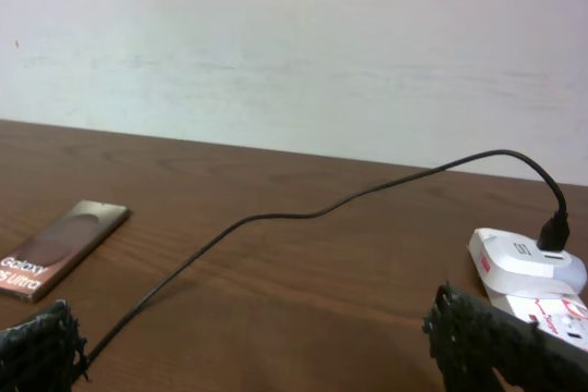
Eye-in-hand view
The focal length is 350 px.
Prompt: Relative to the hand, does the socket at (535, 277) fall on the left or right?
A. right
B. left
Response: A

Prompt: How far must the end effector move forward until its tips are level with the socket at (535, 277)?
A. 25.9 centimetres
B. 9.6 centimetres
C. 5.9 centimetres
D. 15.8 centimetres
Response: D

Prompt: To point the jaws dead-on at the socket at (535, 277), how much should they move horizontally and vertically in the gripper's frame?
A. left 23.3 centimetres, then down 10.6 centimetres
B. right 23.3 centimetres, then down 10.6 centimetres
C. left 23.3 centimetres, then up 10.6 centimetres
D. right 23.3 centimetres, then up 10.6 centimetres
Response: B

